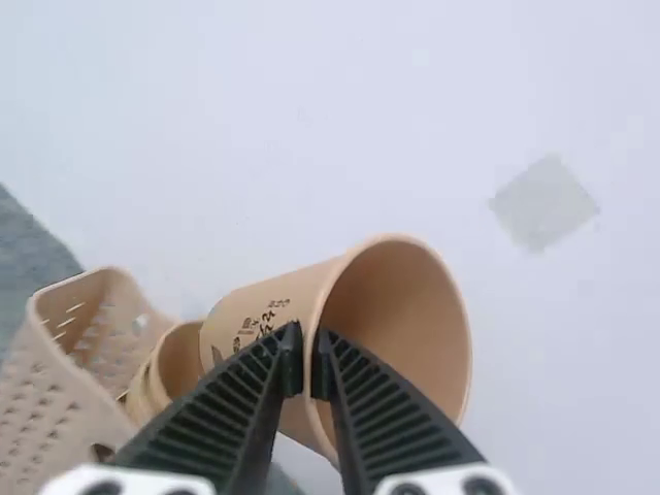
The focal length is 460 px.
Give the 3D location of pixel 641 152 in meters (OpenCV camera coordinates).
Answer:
(0.236, -0.075, 0.365)

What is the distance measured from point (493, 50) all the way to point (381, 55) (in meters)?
0.09

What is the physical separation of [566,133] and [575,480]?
1.019 feet

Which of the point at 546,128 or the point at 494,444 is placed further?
the point at 494,444

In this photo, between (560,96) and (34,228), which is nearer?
(560,96)

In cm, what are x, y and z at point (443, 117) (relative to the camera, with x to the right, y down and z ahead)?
(8.5, -10.8, 38.3)

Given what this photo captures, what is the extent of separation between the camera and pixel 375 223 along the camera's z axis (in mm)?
415

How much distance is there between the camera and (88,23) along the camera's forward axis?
42.1 centimetres

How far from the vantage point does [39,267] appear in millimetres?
453

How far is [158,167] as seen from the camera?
43.9cm

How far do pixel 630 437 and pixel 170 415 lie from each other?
45.5 cm

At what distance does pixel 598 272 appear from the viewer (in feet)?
1.27

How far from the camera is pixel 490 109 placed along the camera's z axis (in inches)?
14.83

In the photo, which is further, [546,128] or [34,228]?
[34,228]

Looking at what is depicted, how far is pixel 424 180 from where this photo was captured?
393 mm

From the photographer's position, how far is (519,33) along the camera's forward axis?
0.36 m

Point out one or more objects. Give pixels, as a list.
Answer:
- tan paper cup (398, 308)
- beige basket (63, 382)

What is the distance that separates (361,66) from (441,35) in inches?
2.68
